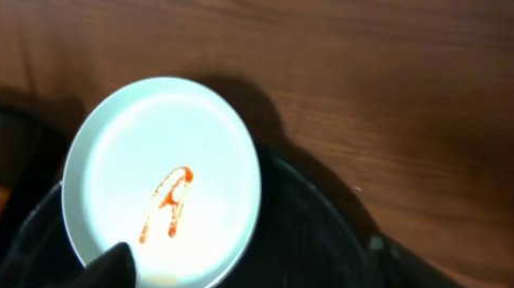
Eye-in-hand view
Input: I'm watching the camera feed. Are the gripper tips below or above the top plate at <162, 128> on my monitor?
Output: Below.
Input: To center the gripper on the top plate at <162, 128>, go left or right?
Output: Left.
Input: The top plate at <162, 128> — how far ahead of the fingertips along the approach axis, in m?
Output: About 0.206 m.
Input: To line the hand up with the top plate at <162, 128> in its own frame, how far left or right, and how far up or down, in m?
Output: Left 0.070 m, down 0.046 m.
